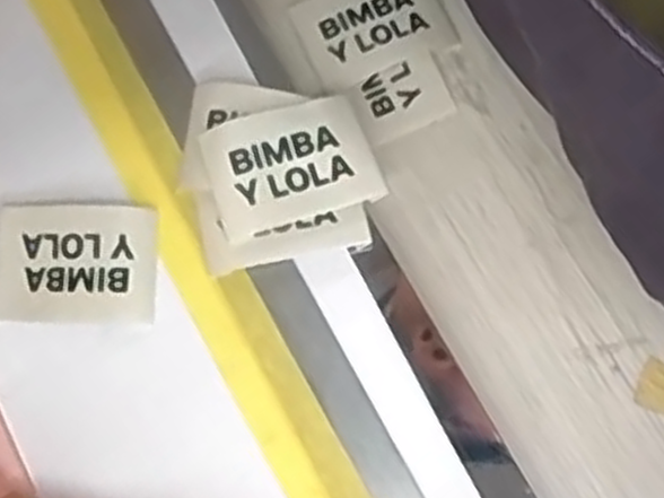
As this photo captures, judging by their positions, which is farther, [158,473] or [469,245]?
[469,245]

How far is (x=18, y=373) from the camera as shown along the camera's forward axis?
1.010 feet

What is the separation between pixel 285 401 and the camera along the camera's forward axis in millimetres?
301

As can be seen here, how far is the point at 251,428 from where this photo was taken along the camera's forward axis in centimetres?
30.0

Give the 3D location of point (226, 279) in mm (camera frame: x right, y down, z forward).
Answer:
(-36, 10, 308)

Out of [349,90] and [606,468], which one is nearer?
[606,468]

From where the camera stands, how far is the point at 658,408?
313mm

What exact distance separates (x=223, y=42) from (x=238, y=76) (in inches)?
0.62

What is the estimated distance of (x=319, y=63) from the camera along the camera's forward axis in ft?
1.13

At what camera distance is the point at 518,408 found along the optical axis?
0.32 meters

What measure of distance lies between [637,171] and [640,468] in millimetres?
129

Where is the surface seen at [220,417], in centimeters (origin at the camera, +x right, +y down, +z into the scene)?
(-3.7, 5.6, 30.2)

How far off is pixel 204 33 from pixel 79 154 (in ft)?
0.21

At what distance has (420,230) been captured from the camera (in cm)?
33.6

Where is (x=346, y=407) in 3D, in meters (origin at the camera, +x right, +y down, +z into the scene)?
(0.005, 0.053, 0.301)

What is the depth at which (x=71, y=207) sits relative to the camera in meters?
0.32

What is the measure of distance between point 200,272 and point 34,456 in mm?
82

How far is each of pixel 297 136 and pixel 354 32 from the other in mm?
59

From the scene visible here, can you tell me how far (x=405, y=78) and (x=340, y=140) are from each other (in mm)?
47

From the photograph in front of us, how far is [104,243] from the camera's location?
31.1 centimetres
